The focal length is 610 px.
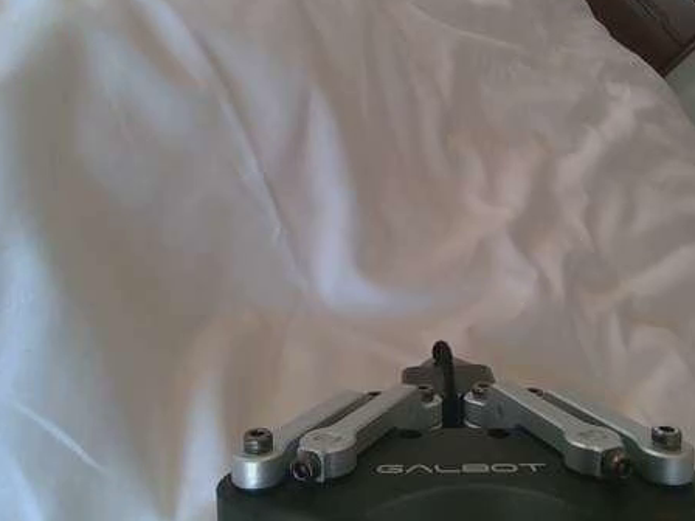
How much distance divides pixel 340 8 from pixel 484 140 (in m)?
0.158

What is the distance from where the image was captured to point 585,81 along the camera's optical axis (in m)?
0.825

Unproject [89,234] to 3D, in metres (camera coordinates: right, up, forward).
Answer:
(-0.074, 0.008, 0.183)

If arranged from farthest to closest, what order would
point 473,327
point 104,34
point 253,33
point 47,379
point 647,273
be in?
point 647,273, point 473,327, point 253,33, point 104,34, point 47,379

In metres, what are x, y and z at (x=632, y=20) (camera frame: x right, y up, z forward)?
(1.290, 1.088, 2.613)

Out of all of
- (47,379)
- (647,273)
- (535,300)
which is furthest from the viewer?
(647,273)

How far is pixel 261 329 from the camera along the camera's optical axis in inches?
9.09

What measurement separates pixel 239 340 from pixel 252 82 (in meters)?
0.102

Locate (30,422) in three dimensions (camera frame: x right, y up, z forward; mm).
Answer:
(-76, -39, 158)

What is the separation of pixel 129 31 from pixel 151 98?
2.4cm

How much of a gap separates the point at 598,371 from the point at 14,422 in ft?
0.912

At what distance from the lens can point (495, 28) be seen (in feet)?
2.017

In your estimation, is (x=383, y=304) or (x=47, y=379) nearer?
(x=47, y=379)

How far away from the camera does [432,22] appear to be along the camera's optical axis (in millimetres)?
481

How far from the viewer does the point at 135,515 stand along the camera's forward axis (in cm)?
16.3

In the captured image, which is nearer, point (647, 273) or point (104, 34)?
point (104, 34)

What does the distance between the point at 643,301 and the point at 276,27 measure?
31.7cm

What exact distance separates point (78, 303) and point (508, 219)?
25.5 cm

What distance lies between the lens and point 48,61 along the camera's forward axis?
18.4 cm

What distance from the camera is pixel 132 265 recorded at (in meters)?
0.194

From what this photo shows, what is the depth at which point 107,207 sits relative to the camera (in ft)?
0.623

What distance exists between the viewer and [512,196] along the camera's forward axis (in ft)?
1.304

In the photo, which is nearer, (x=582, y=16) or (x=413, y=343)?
(x=413, y=343)
